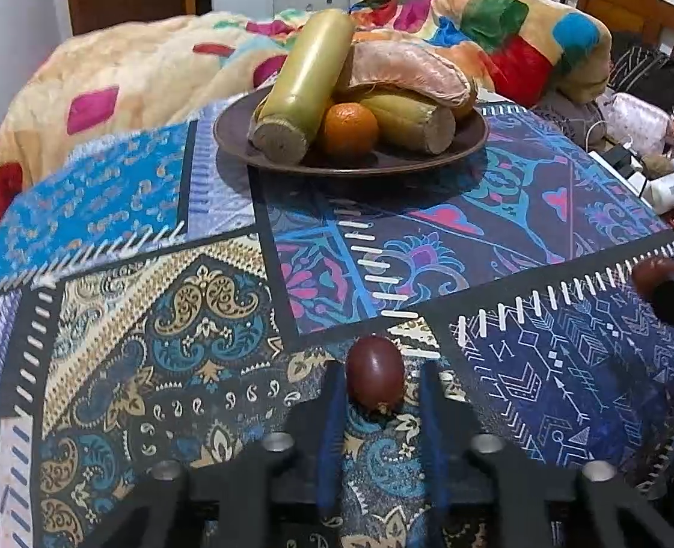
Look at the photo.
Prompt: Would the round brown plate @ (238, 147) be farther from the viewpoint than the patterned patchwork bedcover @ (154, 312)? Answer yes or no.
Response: Yes

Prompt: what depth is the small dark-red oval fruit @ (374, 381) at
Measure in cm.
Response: 11.1

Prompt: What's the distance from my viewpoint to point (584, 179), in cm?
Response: 22.5

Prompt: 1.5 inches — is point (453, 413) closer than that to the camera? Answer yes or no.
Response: No

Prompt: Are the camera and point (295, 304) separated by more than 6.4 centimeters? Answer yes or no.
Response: Yes

